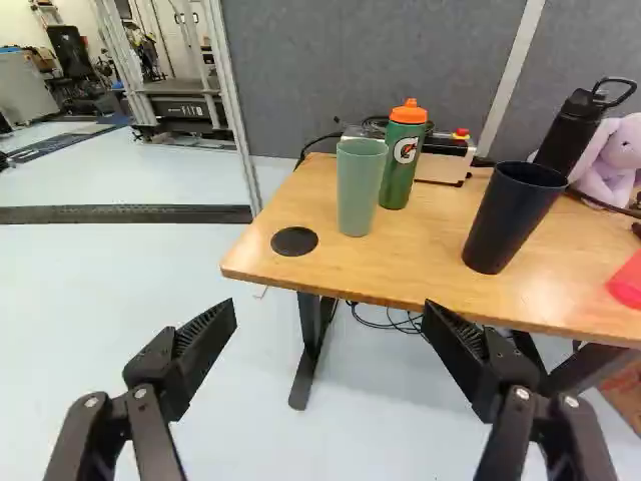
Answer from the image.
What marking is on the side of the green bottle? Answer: It has a white circle with a letter G and an orange lightning bolt.
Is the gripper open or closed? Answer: It is open.
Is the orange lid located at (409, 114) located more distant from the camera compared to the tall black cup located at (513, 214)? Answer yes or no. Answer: Yes
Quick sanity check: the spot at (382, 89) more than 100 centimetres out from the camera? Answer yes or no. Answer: No
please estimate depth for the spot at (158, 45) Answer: 548.0 centimetres
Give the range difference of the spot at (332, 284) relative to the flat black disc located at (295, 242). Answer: -8.0 centimetres
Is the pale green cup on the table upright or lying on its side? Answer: The pale green cup is standing upright.
